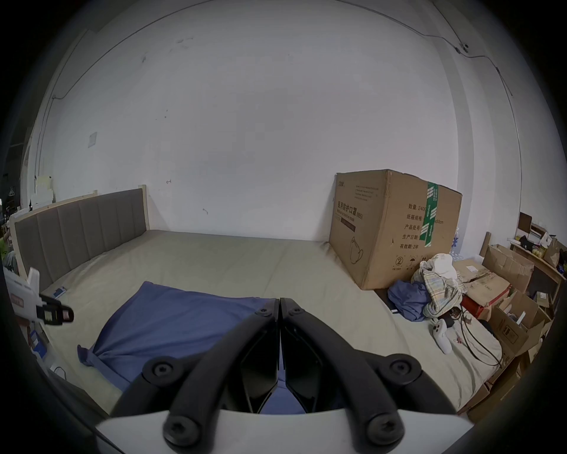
Query: Does the surface at (346, 113) or the surface at (366, 235) sit farther from the camera?
Result: The surface at (346, 113)
Query: Depth estimate for the surface at (317, 236), please.
Result: 121.8 centimetres
Query: How far from the camera would you say the surface at (208, 174) is?
Result: 108.0 centimetres
Query: What depth would a depth sensor at the camera report for the surface at (146, 279)?
Result: 53.6 centimetres
